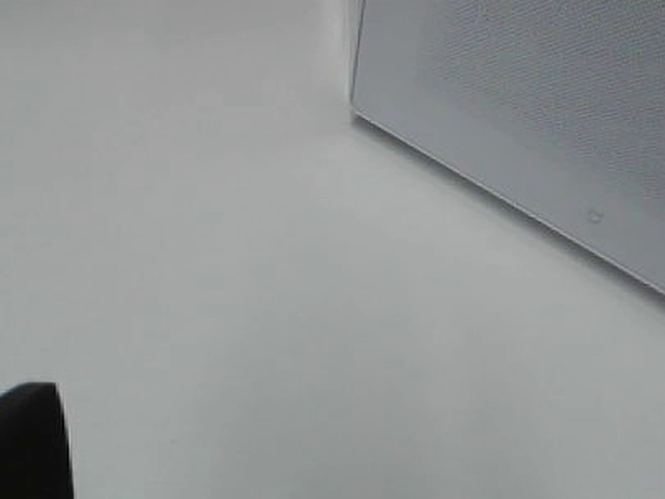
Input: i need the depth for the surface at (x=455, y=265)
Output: 46.7 cm
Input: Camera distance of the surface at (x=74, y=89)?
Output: 54.5 cm
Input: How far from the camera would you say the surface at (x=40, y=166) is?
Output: 49.9 cm
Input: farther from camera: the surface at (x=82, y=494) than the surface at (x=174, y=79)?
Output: no
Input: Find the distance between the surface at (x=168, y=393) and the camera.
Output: 40.9 cm
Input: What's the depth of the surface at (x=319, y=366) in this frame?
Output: 42.2 cm
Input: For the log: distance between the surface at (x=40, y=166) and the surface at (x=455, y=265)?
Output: 25.6 cm
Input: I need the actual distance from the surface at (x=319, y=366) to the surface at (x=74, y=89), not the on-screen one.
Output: 26.3 cm
